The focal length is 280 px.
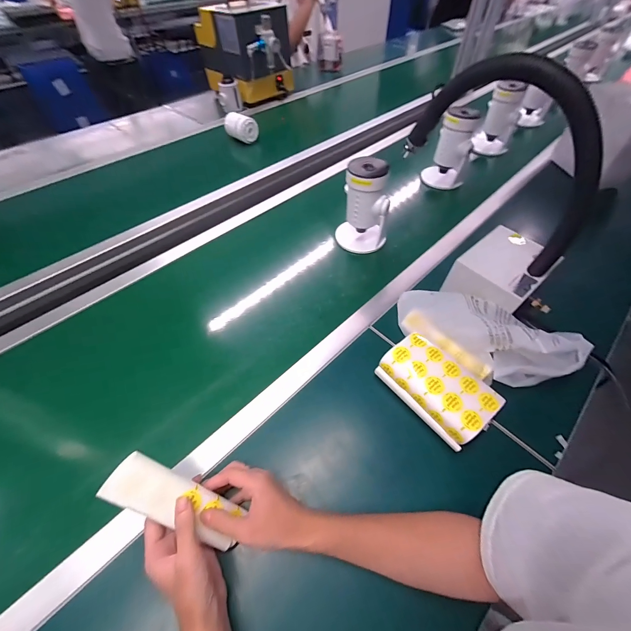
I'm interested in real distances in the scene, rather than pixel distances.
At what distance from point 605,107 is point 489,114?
0.271 m

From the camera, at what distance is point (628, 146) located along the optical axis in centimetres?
70.6

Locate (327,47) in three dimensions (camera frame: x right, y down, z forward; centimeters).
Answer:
(5.5, -124.3, 131.8)

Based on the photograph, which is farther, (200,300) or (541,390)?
(200,300)

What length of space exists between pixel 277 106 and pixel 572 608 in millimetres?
1528

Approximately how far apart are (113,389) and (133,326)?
0.260m

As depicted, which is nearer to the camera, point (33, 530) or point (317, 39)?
point (33, 530)

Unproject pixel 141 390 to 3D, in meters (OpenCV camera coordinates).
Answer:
(-0.748, 0.321, 1.226)

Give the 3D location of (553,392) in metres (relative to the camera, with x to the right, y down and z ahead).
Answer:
(0.378, 0.122, 0.452)

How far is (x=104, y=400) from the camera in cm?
111.8

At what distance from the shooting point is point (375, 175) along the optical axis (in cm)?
56.5

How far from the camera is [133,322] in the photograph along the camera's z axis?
1.185 meters

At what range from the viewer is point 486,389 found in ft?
1.370

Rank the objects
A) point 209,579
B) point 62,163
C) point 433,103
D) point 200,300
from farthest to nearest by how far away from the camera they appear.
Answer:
1. point 200,300
2. point 62,163
3. point 433,103
4. point 209,579

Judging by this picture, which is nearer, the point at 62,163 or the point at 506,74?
the point at 506,74

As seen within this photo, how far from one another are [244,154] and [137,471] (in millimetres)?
1081

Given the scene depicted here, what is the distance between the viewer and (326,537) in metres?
0.335

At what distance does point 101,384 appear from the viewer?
1110 millimetres

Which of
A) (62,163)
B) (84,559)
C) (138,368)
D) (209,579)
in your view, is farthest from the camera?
(138,368)

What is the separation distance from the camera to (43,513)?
1.027m

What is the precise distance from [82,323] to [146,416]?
47.3cm

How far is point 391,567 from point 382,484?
11.5 centimetres

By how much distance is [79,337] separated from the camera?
101.9cm
